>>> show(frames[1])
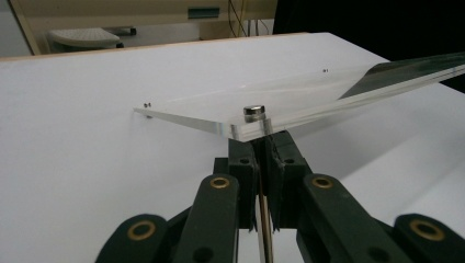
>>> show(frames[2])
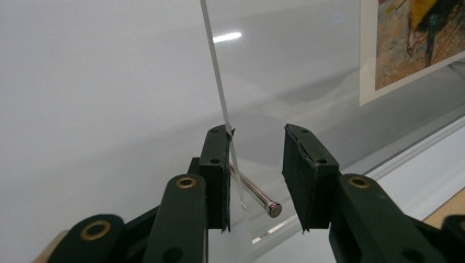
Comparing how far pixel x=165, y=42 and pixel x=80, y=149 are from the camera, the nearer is pixel x=80, y=149.
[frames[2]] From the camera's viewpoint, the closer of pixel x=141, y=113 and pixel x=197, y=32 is pixel x=141, y=113.
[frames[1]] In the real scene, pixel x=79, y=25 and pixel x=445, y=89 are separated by 142.2 centimetres, point to point.
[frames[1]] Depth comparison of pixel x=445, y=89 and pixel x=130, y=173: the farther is pixel x=445, y=89.
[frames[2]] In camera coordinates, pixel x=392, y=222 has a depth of 5.4 centimetres.
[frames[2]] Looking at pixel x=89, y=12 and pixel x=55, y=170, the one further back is pixel x=89, y=12.
